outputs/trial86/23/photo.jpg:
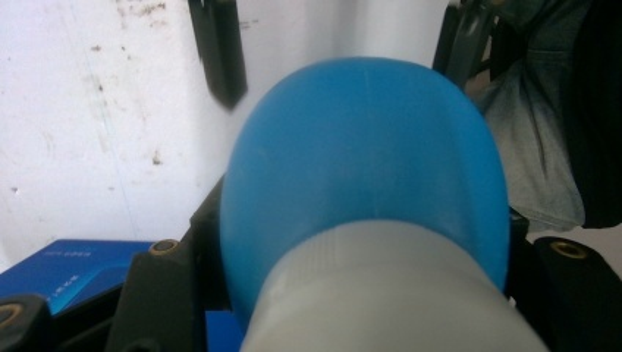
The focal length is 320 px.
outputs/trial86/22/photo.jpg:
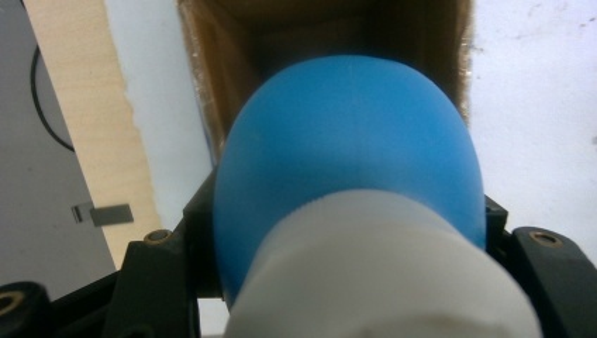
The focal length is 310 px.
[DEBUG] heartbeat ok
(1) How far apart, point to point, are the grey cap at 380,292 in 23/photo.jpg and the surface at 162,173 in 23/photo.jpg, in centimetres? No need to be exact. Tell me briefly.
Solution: About 29 cm apart.
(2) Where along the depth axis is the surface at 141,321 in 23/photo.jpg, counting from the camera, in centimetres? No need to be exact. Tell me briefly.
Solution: I'd estimate 6 cm.
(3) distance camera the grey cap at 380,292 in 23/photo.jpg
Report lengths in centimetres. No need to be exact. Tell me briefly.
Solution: Looks like 5 cm.
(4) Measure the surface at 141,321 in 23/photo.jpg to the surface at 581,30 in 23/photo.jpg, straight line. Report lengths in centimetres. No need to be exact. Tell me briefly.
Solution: Close to 44 cm.
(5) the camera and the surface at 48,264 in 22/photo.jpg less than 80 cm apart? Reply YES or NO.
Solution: NO
